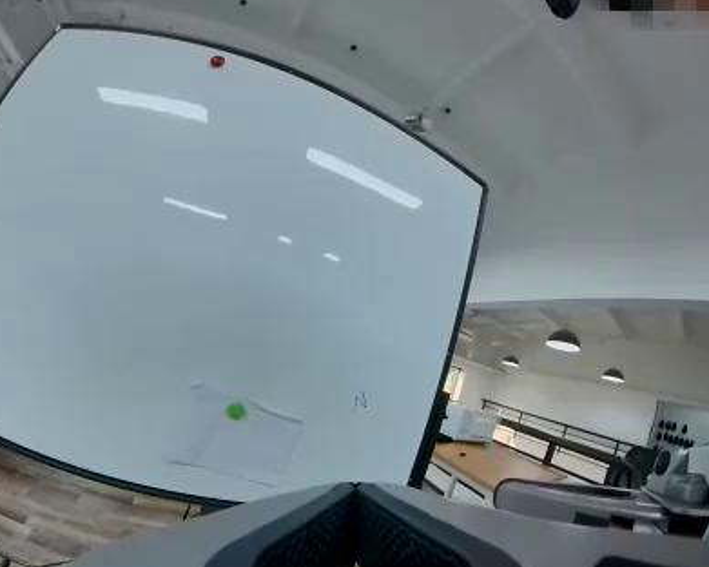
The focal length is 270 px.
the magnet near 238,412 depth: 0.42 m
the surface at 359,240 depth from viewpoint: 0.55 m
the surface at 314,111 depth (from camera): 0.56 m
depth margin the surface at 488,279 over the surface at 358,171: 2.67 m
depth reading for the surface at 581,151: 2.32 m
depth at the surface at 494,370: 4.53 m
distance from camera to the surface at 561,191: 2.63 m
